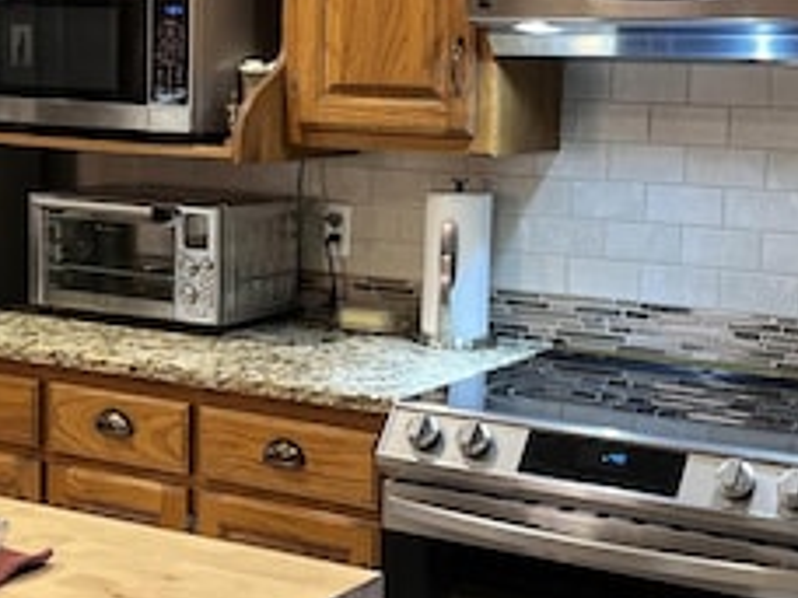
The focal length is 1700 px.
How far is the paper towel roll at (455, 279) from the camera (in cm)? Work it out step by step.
Opposite edges: (458, 190), (454, 349)
True size: about 31.8 cm
Size in pixels = sqrt((458 - 454)^2 + (349 - 190)^2) = 159 px
Depth = focal length * true size / size in pixels = 1700 * 31.8 / 159 = 340.0 cm
